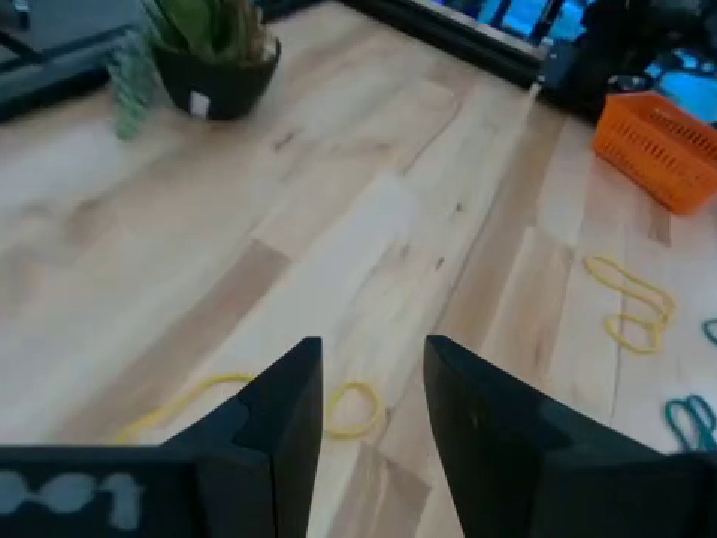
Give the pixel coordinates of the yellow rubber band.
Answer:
[357, 407]

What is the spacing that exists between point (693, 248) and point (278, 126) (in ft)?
1.349

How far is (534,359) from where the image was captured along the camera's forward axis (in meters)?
0.319

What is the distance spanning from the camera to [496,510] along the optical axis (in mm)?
73

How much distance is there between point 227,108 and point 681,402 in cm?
39.4

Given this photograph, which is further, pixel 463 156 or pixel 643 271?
pixel 463 156

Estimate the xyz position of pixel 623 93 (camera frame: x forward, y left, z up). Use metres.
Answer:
(0.550, -0.294, 0.195)

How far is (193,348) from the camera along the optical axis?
253 millimetres

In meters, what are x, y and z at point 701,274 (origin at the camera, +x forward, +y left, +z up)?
(0.451, -0.310, -0.005)

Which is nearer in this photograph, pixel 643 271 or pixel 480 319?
pixel 480 319

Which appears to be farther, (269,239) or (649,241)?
(649,241)

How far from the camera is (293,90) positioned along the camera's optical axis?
47.2 cm

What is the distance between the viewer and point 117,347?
0.789 feet

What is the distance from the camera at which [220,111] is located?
390 mm

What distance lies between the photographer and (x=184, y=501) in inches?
1.38

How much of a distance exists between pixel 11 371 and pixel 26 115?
0.213 m

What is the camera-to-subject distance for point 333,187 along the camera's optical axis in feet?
1.259

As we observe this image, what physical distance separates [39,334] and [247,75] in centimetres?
24.0
